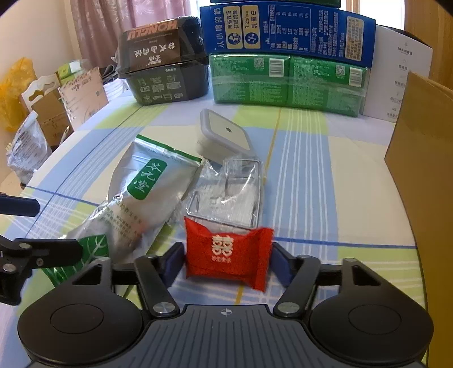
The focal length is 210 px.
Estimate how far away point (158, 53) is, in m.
0.301
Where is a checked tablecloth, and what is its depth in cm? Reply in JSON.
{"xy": [299, 175], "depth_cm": 21.5}
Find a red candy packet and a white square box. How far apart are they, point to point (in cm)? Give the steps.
Red candy packet: pixel (228, 250), depth ≈ 13.4 cm
White square box: pixel (223, 132), depth ≈ 20.4 cm
Offset in the image plane ≈ 9.8 cm
Depth offset = 20.4 - 13.4 = 7.0 cm
Total distance = √(offset in the image plane² + depth offset²) = √(9.8² + 7.0²) = 12.0 cm
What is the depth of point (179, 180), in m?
0.201
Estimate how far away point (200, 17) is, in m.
0.247
